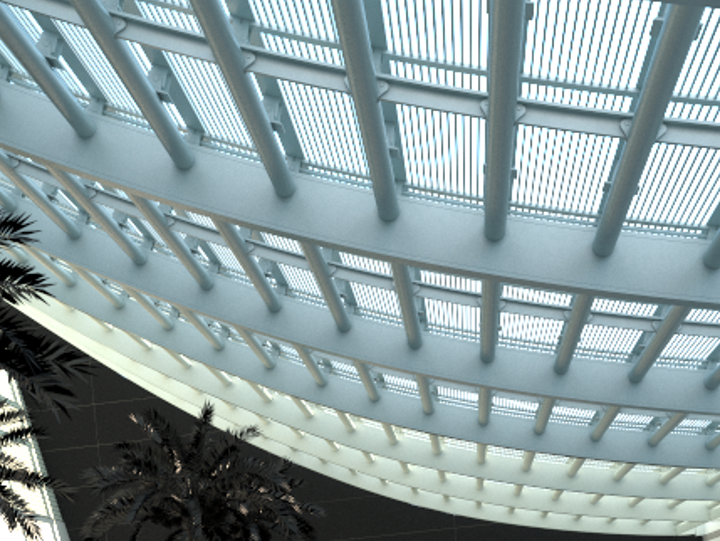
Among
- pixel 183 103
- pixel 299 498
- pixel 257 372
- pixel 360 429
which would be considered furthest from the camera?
pixel 299 498

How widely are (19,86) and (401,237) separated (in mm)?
3776

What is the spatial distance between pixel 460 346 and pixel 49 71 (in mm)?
8251

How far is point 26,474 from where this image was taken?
25.8 meters

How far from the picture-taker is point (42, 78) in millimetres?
12439

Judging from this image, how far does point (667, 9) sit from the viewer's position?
8.89 metres

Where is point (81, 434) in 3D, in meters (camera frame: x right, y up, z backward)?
(-8.53, -4.91, -44.77)

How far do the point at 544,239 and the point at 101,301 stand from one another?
46.8ft

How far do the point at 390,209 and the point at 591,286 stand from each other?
74.3 inches

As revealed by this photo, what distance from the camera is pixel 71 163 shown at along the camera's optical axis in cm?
1380

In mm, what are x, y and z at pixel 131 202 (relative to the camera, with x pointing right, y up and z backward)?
(-2556, 728, -16949)

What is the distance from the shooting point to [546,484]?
3081cm

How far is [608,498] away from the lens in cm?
3661

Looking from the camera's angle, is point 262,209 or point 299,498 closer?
point 262,209

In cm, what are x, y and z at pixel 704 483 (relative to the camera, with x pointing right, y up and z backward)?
(721, -437, -3056)

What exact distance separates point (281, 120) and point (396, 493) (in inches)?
1233

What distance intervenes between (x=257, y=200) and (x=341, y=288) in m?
4.63

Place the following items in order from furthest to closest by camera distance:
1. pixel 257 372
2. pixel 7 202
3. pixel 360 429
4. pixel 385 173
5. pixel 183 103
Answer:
pixel 360 429 > pixel 257 372 > pixel 7 202 > pixel 183 103 > pixel 385 173

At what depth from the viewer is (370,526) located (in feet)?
143

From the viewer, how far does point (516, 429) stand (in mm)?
25062

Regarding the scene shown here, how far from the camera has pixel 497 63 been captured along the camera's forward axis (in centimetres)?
938

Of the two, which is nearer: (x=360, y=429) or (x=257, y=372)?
(x=257, y=372)

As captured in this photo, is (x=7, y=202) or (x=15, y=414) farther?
(x=15, y=414)
